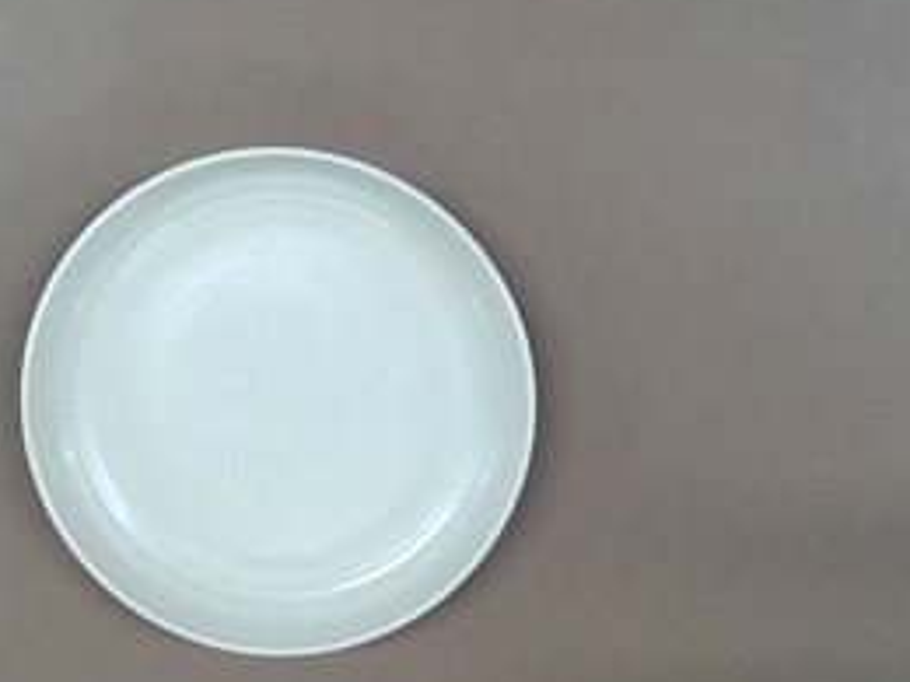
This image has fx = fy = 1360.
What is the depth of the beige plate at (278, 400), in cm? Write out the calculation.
Actual span ≈ 20.1 cm
Edge pixels: (19, 402), (537, 402)
Span in the image = 537 − 19 = 518 px
Distance from the camera = focal length × actual span ÷ span in the image = 1360 × 20.1 ÷ 518 = 52.8 cm
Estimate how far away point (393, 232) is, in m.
0.52
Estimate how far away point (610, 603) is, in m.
0.56
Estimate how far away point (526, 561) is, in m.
0.56
